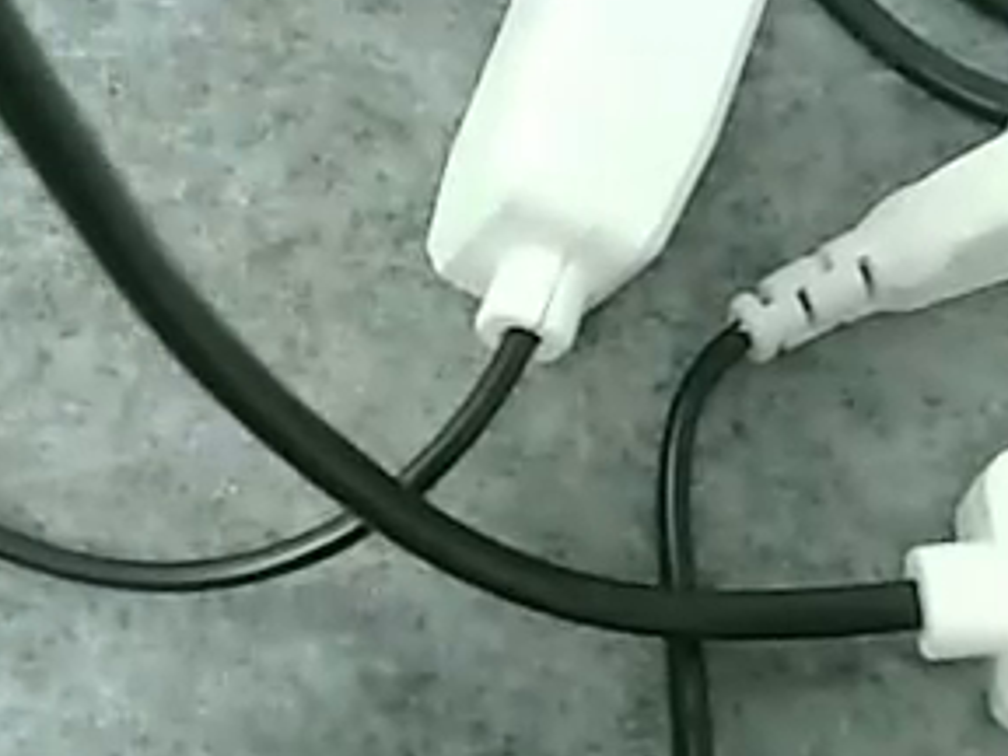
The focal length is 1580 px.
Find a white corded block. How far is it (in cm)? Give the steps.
Position in the image: (614, 71)
Opposite edges: (501, 35), (718, 124)
Apparent size = √((718 − 501)² + (124 − 35)²) = 235 px
True size ≈ 2.5 cm
Distance = focal length × true size ÷ apparent size = 1580 × 2.5 ÷ 235 = 16.8 cm
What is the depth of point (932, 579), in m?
0.160
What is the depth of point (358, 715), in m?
0.166
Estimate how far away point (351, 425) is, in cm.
17.4
